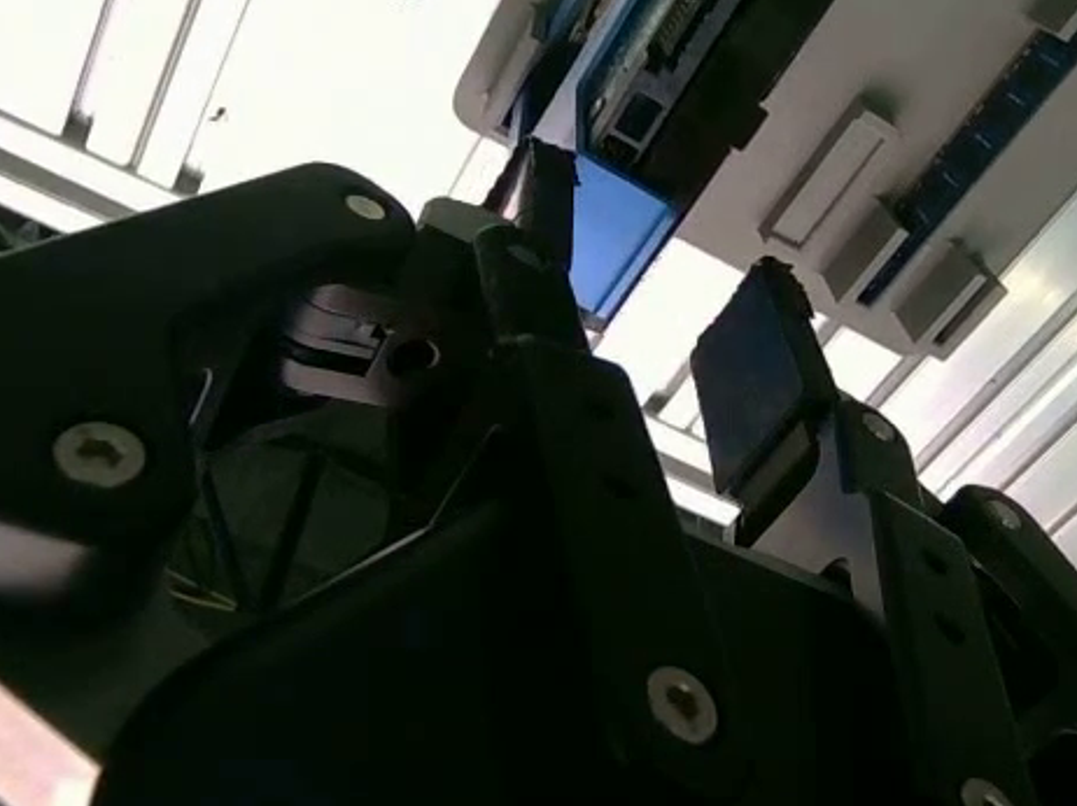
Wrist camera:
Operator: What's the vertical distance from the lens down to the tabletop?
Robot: The camera is at 31.3 centimetres.
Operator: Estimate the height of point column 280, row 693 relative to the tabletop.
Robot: It's 27.3 centimetres up.
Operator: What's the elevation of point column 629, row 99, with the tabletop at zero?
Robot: Its height is 15.6 centimetres.
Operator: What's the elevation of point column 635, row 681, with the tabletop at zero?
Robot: Its height is 27.1 centimetres.
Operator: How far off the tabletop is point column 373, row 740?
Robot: Its height is 27.5 centimetres.
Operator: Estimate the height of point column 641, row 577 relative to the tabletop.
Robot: It's 26.1 centimetres up.
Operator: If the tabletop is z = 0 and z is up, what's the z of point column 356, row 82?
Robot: Its height is 0.0 centimetres.
